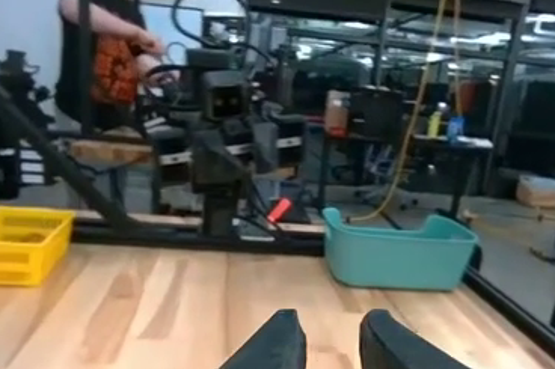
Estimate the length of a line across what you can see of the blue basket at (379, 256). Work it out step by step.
True span ≈ 19.4 cm
Edge pixels: (327, 246), (471, 256)
Apparent span = √((471 - 327)² + (256 - 246)²) = 144 px
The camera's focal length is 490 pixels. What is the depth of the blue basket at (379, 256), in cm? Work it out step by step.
Depth = focal length × true span / apparent span = 490 × 19.4 / 144 = 66.0 cm
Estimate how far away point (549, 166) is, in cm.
481.5
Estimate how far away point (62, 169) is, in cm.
69.1
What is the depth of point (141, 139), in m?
1.804
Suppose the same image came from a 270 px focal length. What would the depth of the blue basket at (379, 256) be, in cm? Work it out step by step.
Depth = focal length × true span / apparent span = 270 × 19.4 / 144 = 36.4 cm
